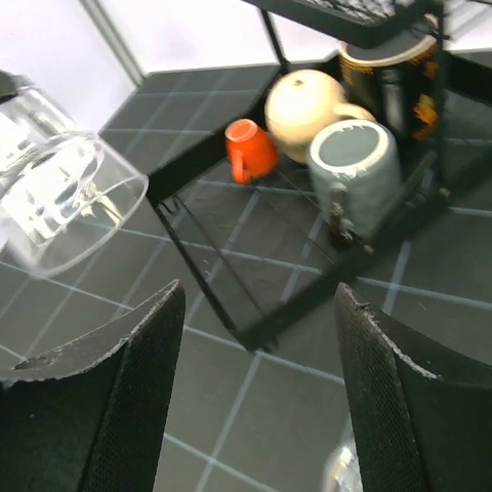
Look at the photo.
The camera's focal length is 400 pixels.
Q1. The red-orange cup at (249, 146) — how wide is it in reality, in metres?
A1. approx. 0.059 metres

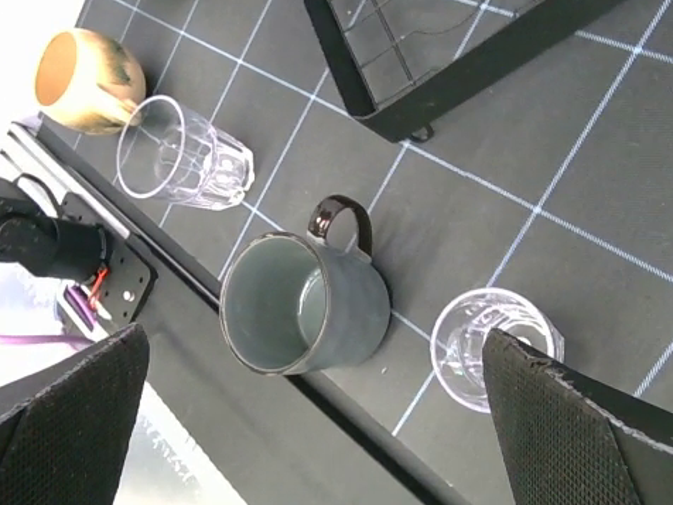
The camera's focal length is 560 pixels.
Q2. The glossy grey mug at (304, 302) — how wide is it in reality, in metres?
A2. approx. 0.110 metres

